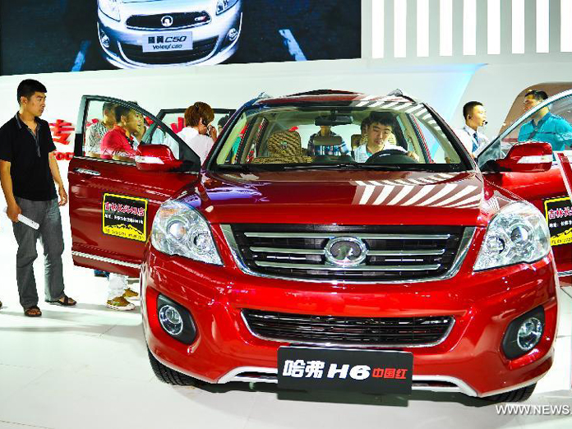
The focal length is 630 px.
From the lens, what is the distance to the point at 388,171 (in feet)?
8.68

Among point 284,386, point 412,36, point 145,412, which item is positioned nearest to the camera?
point 284,386

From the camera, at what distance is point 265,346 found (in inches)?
78.1

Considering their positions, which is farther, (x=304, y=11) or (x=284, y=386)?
(x=304, y=11)

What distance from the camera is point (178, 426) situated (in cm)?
232

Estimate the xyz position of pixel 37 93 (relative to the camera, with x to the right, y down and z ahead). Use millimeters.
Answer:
(-1531, -747, 3804)

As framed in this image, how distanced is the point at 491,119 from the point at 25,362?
217 inches

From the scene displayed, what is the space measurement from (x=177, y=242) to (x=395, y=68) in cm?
540

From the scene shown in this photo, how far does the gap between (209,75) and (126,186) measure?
439cm

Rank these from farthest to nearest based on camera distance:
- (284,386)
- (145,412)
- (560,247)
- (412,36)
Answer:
(412,36) > (560,247) > (145,412) > (284,386)

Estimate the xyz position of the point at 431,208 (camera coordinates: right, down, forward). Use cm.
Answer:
(49, -2, 211)

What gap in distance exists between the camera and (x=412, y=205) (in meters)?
2.12

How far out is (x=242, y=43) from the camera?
7502 mm

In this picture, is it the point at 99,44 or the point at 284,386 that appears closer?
the point at 284,386

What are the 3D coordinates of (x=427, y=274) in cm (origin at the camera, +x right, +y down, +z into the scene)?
(46, 19, 203)

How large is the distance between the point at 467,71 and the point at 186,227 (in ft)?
18.2

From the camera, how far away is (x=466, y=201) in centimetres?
220

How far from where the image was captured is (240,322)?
1.99m

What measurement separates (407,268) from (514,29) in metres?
5.58

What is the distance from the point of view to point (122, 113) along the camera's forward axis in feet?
12.9

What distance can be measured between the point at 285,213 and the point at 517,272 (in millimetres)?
773

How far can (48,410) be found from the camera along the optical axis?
8.09 feet

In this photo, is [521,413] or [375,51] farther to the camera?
[375,51]
